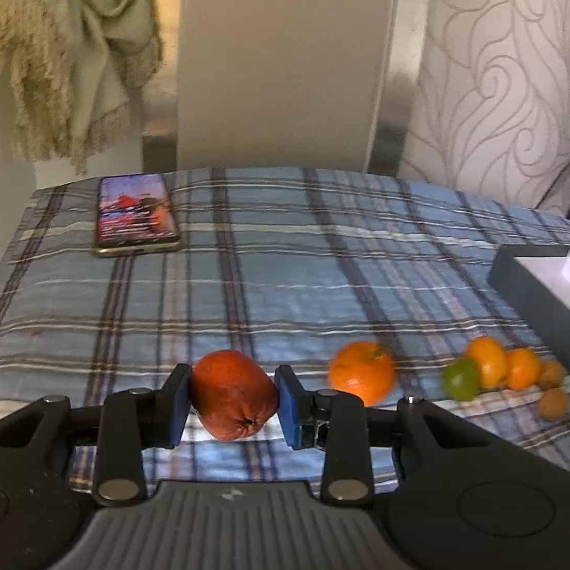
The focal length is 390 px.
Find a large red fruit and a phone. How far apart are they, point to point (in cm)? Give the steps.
Large red fruit: pixel (233, 394), depth: about 13.0 cm
Phone: pixel (135, 219), depth: about 36.1 cm
Difference in the image plane: about 13.7 cm
Depth difference = 36.1 - 13.0 = 23.1 cm
Straight-line distance = sqrt(difference in the image plane^2 + depth difference^2) = sqrt(13.7^2 + 23.1^2) = 26.9 cm
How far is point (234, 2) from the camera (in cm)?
41.2
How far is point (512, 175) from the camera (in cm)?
61.4
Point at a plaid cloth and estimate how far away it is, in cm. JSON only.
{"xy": [291, 266], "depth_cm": 32.8}
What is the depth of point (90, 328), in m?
0.25
